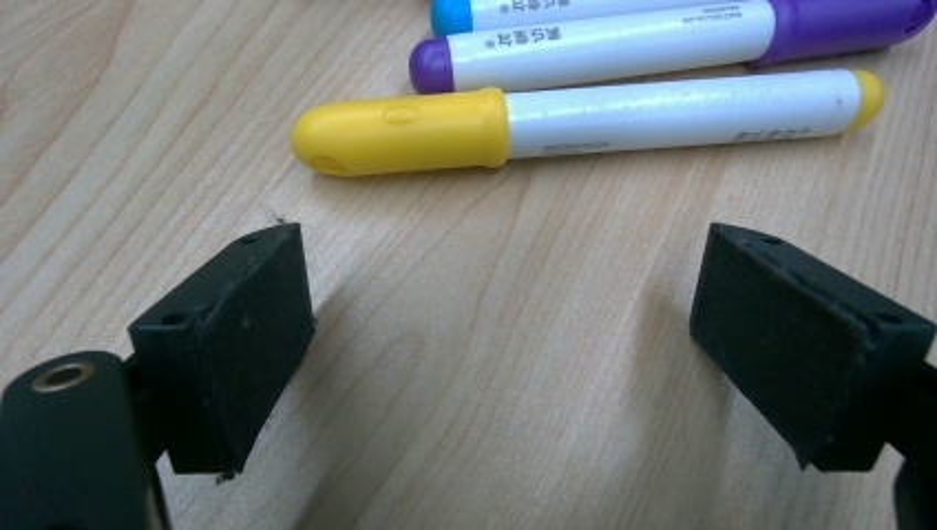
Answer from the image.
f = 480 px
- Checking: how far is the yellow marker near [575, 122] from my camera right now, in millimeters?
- 104 mm or so.
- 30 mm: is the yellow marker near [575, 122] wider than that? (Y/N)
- N.
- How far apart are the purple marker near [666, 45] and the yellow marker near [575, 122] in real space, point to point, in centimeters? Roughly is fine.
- Looks like 3 cm.
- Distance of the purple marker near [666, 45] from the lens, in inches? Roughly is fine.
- The purple marker near [666, 45] sits about 5 in away.
